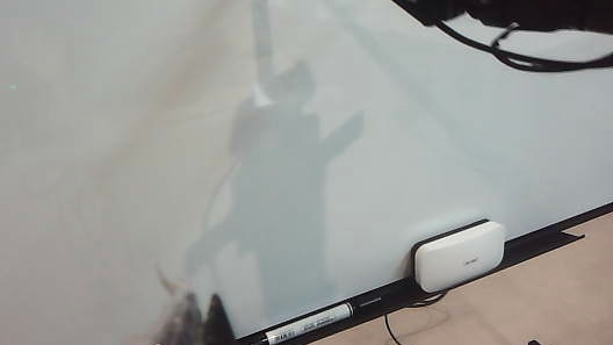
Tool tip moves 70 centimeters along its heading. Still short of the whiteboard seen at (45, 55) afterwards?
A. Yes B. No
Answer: B
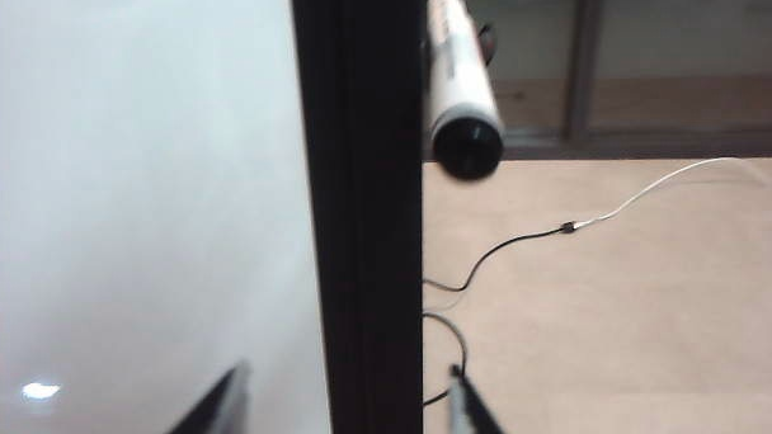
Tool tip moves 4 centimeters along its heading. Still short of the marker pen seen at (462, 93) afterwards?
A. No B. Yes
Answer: B
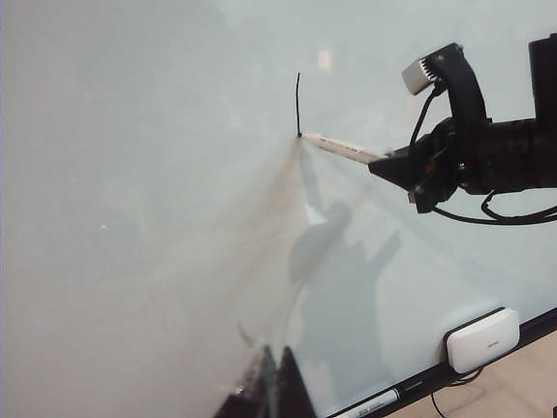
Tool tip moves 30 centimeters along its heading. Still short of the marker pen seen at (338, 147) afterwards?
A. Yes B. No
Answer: A
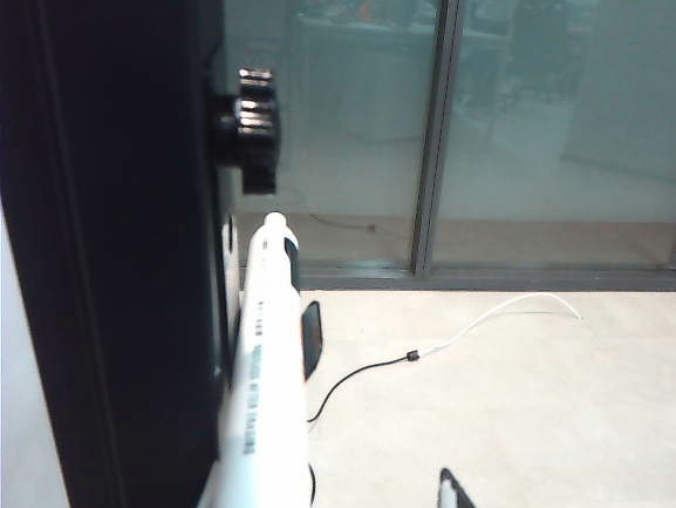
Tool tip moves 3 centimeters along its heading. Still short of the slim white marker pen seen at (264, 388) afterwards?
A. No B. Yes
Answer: A
